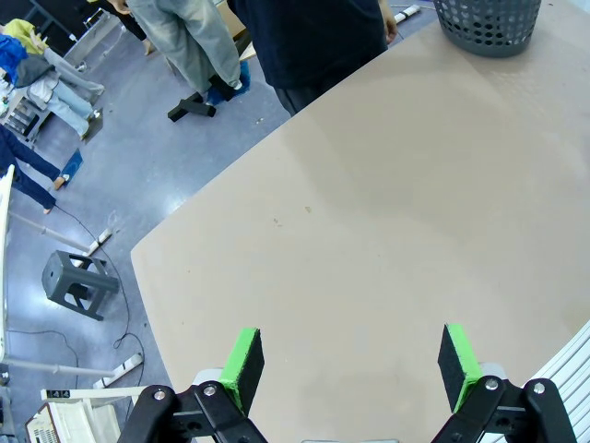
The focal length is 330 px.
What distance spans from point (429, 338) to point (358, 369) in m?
0.105

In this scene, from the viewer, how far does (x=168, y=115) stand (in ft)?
7.154

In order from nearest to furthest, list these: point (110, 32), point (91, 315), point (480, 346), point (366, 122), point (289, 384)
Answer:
point (480, 346) < point (289, 384) < point (366, 122) < point (91, 315) < point (110, 32)

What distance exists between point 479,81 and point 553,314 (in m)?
0.400

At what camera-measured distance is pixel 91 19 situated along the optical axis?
348.3cm

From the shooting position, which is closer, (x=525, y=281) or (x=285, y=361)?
(x=525, y=281)

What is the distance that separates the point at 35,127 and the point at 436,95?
199.19 inches

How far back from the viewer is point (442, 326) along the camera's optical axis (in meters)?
0.397

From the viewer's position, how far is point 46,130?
3543mm

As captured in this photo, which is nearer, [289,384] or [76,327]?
[289,384]

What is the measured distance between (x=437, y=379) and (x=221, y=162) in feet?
5.625

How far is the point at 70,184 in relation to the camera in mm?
2614

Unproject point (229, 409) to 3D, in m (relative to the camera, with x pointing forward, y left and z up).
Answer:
(0.084, 0.018, -0.052)

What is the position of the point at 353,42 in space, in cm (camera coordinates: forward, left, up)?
(59.9, -12.0, 36.9)

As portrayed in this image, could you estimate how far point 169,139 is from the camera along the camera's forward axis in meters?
2.161

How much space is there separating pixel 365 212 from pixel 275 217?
152 mm

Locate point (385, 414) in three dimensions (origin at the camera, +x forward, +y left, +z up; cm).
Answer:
(38.4, -12.2, -25.2)

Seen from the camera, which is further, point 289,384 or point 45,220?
point 45,220

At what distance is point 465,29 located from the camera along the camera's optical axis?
1.505 feet

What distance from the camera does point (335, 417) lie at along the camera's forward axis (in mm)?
408

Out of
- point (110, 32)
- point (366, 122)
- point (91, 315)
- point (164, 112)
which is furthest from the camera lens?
point (110, 32)

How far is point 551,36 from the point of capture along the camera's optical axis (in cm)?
44.8

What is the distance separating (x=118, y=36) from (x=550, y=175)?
495.9cm
